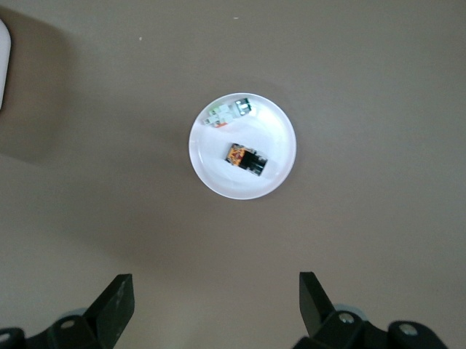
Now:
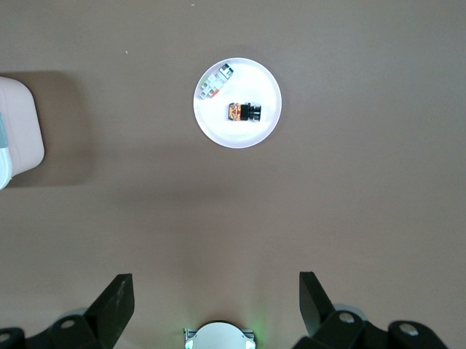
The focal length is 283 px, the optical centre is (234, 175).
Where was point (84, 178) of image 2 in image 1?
[35, 157]
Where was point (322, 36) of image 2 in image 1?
[365, 112]
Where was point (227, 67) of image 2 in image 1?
[246, 103]
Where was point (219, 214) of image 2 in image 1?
[173, 258]
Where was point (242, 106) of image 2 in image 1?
[246, 152]
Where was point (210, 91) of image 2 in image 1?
[217, 121]
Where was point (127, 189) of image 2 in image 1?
[80, 189]
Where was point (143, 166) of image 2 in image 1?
[108, 170]
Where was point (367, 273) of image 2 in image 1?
out of view
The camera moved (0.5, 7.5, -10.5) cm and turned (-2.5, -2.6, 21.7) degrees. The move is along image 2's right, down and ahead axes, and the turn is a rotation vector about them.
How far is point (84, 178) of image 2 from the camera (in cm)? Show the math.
Same point in image 1: (35, 157)
Lens distortion: small
Without the rotation = (35, 157) rotated by (2.5, 2.6, -21.7) degrees = (59, 216)
Parallax in y = 216 - 178 = 38 px
Pixels from centre = 216 - 175 = 41 px
Depth = (focal length * move down - pixels from centre * move ahead) / parallax = (283 * 7.5 - 41 * (-10.5)) / 38 = (2122.5 - (-430.5)) / 38 = 2553 / 38 = 67.2 cm
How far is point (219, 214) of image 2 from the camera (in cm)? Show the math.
Same point in image 1: (173, 258)
Lens distortion: small
Without the rotation = (173, 258) rotated by (2.5, 2.6, -21.7) degrees = (219, 258)
Parallax in y = 258 - 214 = 44 px
Pixels from centre = 258 - 175 = 83 px
Depth = (focal length * move down - pixels from centre * move ahead) / parallax = (283 * 7.5 - 83 * (-10.5)) / 44 = (2122.5 - (-871.5)) / 44 = 2994 / 44 = 68.0 cm
